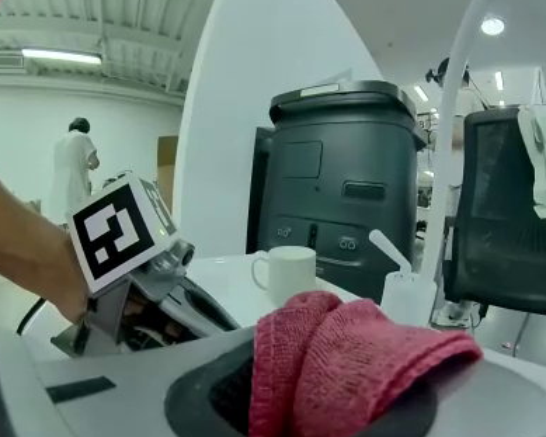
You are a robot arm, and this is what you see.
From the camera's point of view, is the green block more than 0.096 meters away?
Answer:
not in view
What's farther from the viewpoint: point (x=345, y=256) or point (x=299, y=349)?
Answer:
point (x=345, y=256)
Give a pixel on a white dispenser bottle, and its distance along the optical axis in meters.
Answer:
(x=410, y=294), 0.176 meters
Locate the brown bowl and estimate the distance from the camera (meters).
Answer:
can't see any brown bowl
